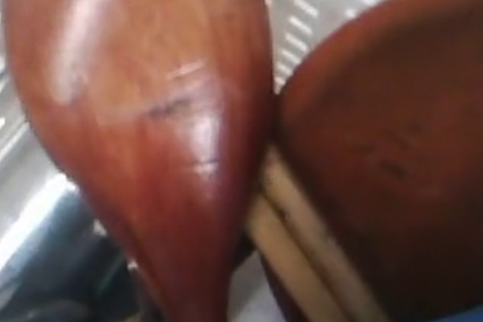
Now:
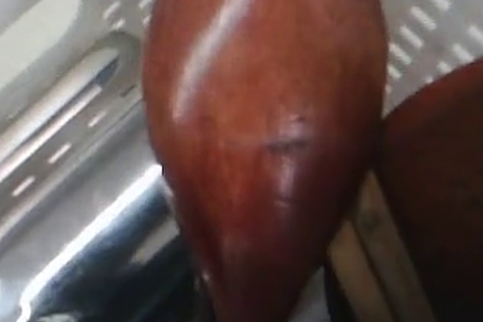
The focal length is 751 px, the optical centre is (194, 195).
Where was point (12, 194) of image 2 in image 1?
out of view
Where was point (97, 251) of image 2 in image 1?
[7, 270]
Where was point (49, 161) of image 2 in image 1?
out of view
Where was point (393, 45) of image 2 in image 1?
[292, 16]
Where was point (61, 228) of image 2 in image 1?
out of view
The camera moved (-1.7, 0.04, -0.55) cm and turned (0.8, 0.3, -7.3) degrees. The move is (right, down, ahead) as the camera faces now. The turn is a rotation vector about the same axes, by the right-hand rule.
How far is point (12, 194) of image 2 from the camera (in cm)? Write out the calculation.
Match in image 1: out of view, so can't triangulate
Depth ≈ 13.8 cm
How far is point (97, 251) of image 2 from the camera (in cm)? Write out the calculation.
Match in image 1: (7, 270)
Lens distortion: small
Without the rotation = (7, 270) rotated by (-0.8, -0.3, 7.3) degrees = (-6, 256)
Shift in x = -6 − 97 = -103 px
Pixels from centre = -6 − 194 = -200 px
Depth = (focal length × move right − pixels from centre × move ahead) ÷ shift = (751 × (-1.7) − (-200) × (-0.55)) ÷ (-103) = (-1276.7 − 110) ÷ (-103) = -1386.7 ÷ (-103) = 13.5 cm
